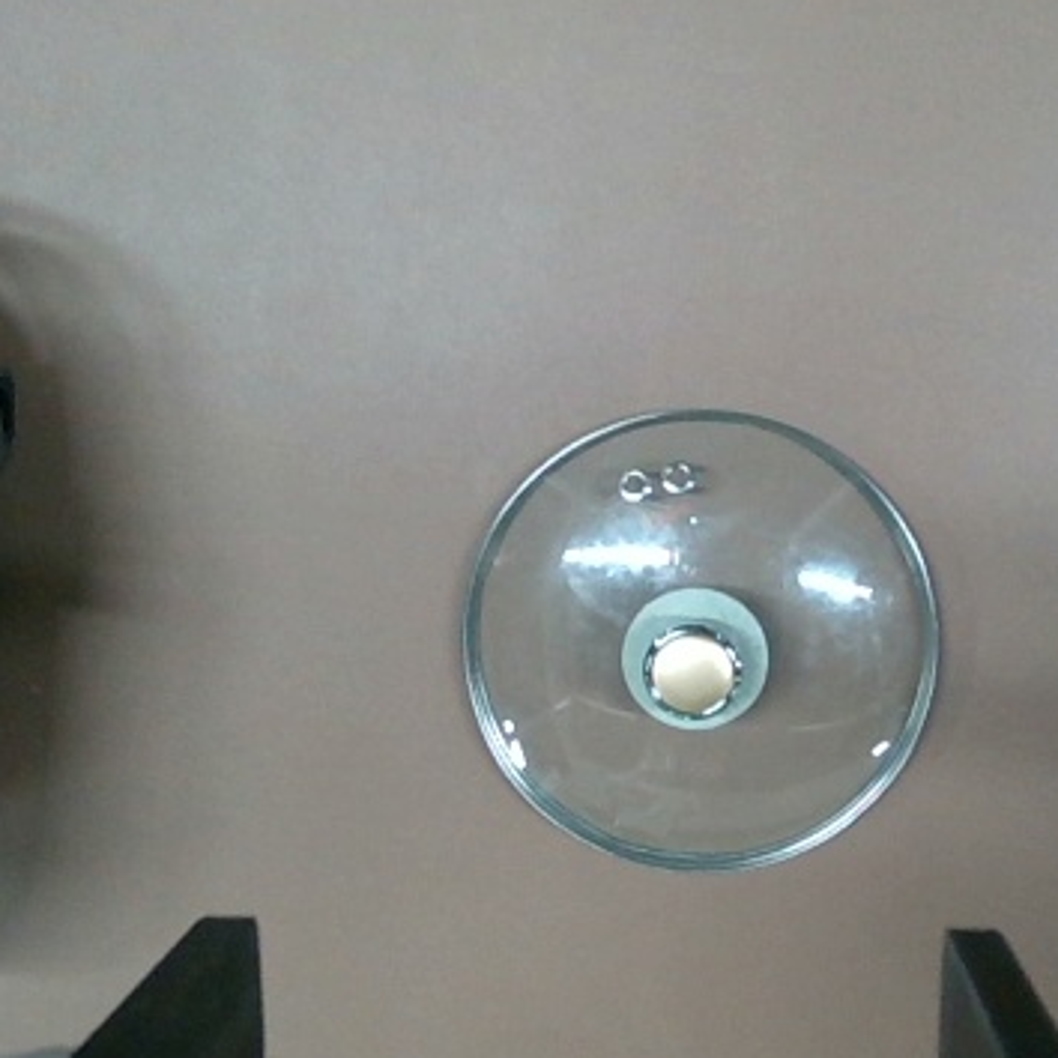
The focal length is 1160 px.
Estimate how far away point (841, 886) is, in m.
0.61
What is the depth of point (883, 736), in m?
0.60
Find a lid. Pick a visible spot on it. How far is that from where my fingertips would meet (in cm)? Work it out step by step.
Where the fingertips would meet: pixel (603, 991), depth ≈ 16.4 cm
Lid: pixel (703, 623), depth ≈ 54.8 cm
Forward = object depth − fingertip depth = 54.8 − 16.4 = 38.4 cm
Right of the fingertips ≈ 2.4 cm
Down from the fingertips ≈ -3.0 cm
Distance = √(forward² + right² + down²) = √(38.4² + 2.4² + (-3.0)²) = 38.6 cm
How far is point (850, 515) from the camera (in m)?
0.58
